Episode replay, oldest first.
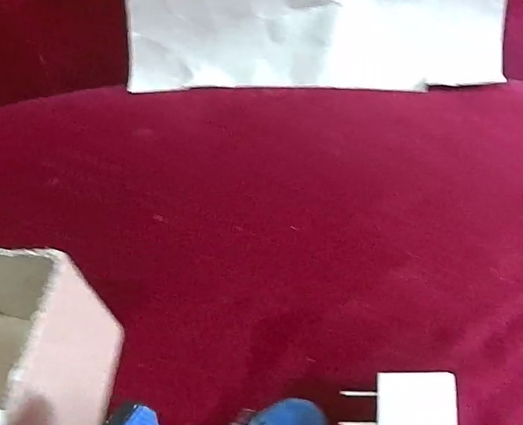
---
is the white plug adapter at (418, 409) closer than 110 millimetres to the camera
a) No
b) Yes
a
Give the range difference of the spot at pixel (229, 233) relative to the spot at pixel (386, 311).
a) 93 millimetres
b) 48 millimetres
b
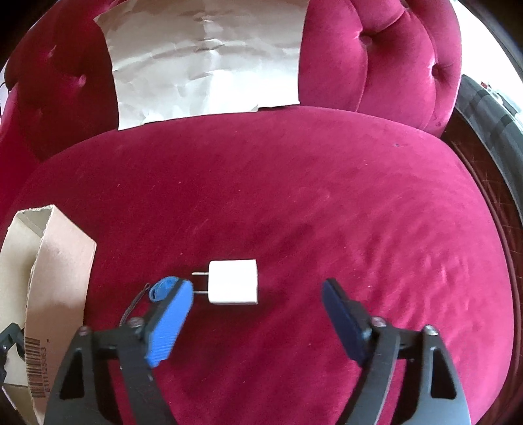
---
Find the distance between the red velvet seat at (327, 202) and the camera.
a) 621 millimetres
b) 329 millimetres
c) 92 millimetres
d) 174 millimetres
d
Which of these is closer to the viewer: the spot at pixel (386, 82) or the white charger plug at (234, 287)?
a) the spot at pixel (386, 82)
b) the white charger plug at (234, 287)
b
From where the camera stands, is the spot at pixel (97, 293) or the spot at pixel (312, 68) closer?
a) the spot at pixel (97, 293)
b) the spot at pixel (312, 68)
a
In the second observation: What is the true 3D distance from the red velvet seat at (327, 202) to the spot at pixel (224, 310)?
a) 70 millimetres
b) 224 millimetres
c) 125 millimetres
c
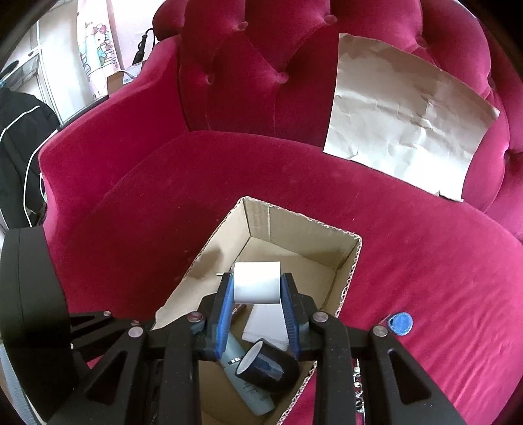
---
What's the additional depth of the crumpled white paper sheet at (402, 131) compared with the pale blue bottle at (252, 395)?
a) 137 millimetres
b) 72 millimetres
a
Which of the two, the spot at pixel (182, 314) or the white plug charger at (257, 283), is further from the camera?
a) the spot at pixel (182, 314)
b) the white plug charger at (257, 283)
a
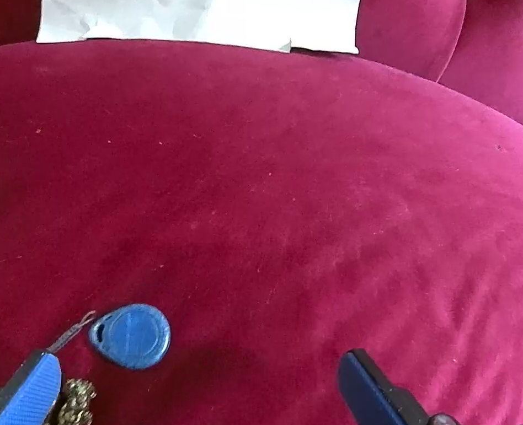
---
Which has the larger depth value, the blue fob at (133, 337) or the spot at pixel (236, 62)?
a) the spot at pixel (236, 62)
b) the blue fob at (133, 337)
a
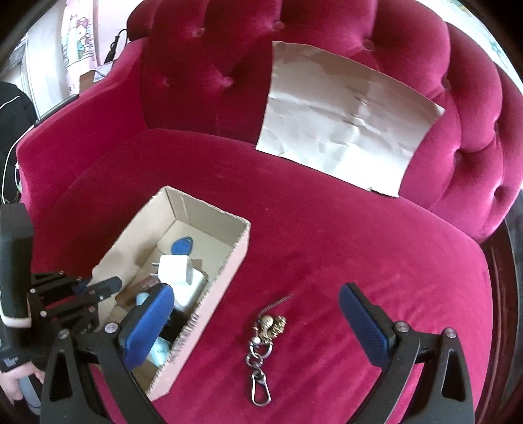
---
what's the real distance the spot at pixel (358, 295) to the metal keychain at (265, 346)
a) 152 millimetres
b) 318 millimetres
a
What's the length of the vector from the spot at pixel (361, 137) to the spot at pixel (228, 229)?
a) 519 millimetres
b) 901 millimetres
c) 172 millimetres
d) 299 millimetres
d
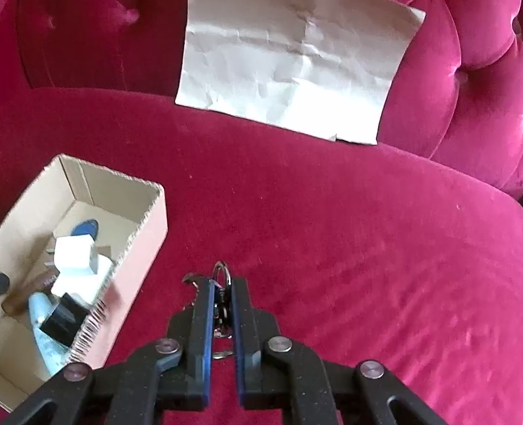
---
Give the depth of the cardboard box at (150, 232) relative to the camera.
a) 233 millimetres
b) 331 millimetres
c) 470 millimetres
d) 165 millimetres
a
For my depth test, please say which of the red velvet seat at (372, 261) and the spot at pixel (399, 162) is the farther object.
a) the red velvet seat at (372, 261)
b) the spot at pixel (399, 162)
b
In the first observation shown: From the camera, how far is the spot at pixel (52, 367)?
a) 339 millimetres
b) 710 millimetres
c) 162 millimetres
c
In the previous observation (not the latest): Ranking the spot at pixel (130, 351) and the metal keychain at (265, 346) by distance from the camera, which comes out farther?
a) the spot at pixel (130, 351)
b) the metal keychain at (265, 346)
b
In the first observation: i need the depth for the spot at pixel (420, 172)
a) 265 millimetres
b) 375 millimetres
a
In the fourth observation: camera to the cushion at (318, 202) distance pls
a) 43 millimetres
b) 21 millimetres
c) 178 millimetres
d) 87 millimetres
c
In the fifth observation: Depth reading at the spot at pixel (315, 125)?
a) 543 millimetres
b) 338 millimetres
b
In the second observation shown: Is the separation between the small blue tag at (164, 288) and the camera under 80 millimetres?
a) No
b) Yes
a
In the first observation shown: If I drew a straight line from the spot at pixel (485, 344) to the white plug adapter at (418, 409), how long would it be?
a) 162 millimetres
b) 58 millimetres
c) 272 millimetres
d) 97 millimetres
b
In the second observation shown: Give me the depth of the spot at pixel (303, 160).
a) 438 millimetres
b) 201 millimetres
b
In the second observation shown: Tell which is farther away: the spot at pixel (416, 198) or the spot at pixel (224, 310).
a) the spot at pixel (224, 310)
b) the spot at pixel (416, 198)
b
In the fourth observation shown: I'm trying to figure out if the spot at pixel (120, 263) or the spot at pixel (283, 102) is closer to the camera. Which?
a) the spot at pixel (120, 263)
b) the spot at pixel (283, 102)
a
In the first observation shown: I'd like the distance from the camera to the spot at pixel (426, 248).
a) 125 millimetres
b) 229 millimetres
b
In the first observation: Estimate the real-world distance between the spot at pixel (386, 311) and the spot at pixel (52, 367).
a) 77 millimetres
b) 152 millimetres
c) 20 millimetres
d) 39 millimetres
b
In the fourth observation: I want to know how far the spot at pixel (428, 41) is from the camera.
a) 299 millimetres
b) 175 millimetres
a
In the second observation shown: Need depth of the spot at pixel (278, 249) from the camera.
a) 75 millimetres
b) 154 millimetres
b
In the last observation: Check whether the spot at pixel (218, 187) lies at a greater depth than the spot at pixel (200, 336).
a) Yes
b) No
a
